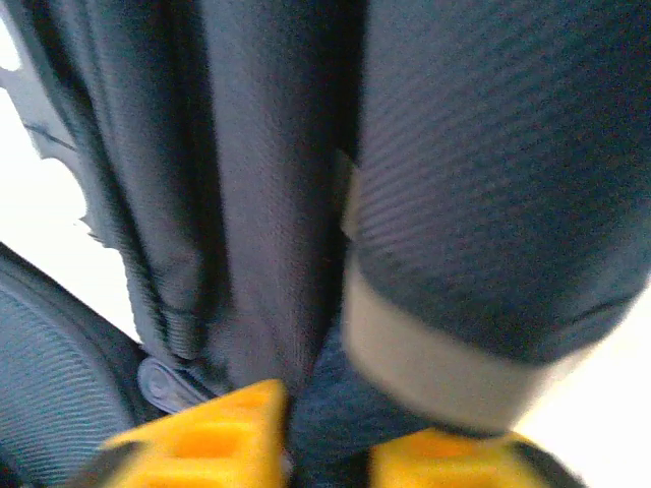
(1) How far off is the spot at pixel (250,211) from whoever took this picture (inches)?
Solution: 3in
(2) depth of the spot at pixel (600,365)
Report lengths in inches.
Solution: 3in
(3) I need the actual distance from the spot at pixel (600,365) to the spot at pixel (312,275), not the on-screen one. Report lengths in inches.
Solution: 2in
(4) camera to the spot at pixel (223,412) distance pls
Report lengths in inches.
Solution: 3in
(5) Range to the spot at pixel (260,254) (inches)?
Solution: 3in
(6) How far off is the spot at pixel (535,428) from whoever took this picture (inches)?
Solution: 3in
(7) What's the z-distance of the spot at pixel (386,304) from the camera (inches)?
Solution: 2in
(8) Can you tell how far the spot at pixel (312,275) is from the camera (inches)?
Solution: 3in
